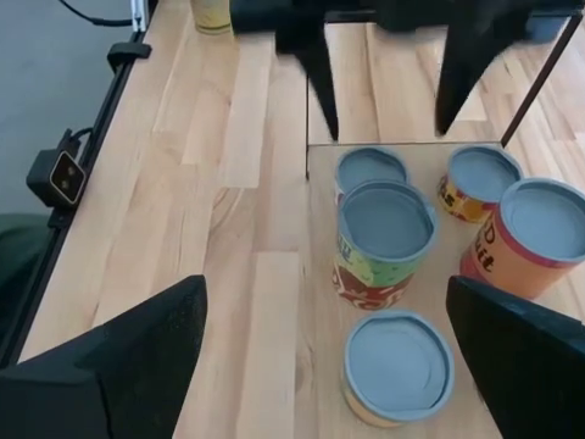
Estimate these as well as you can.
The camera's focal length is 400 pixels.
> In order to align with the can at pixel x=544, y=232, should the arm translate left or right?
right
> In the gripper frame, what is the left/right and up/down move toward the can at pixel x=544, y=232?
0.150 meters right, then 0.040 meters down
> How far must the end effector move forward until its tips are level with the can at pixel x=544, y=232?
0.141 meters
